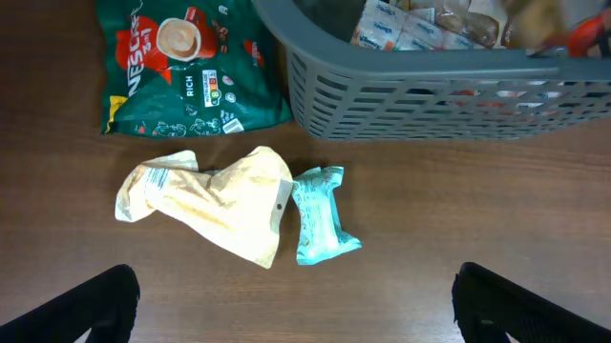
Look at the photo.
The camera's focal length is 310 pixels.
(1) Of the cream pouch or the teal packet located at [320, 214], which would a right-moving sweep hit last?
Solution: The teal packet.
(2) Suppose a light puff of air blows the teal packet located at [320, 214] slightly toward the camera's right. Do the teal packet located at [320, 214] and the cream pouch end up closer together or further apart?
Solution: Further apart.
